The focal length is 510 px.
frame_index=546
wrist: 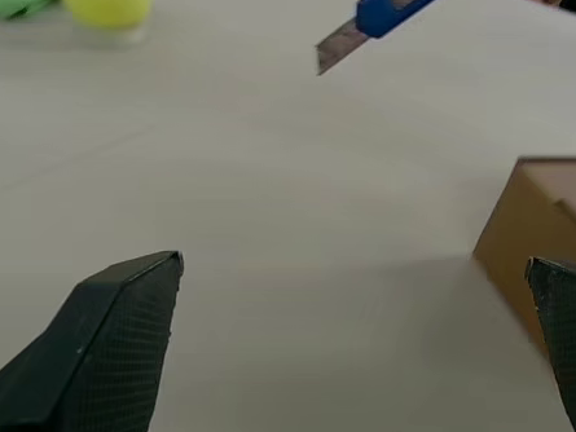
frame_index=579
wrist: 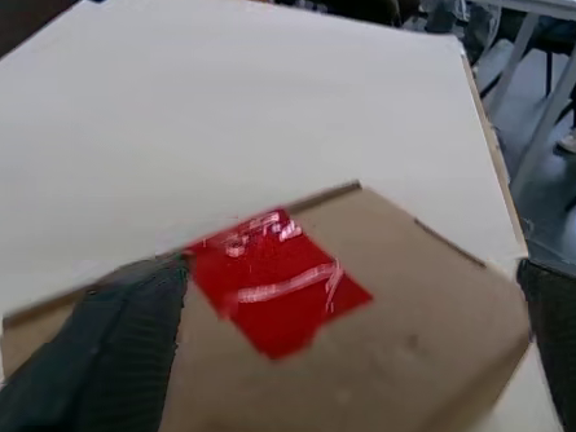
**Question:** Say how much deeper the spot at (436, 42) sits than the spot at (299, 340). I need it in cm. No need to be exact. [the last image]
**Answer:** 47

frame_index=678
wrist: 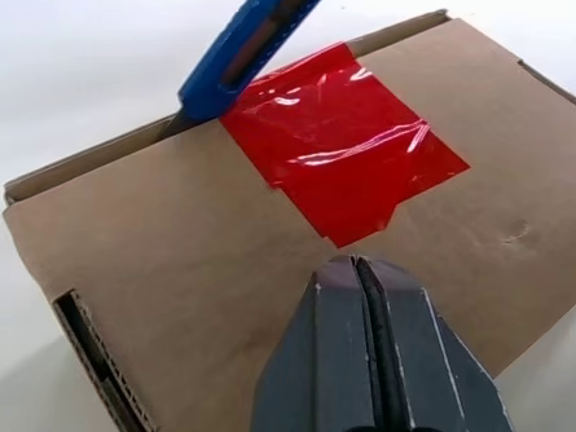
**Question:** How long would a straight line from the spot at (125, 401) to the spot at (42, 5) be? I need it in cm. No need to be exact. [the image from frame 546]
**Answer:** 42

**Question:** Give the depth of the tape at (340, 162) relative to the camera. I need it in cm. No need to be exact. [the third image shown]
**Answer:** 13

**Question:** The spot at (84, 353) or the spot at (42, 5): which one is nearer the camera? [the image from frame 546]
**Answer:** spot at (84, 353)

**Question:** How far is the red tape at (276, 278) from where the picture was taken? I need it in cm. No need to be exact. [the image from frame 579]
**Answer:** 16

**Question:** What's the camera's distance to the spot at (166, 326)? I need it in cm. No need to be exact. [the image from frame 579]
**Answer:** 9

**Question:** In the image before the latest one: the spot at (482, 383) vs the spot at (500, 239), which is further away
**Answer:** spot at (500, 239)

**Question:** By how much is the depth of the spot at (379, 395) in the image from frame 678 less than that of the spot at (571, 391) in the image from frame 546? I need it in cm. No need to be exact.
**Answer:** 2

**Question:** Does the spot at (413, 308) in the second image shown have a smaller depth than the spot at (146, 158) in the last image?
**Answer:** No

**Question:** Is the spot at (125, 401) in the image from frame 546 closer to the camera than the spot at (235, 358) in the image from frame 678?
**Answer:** Yes

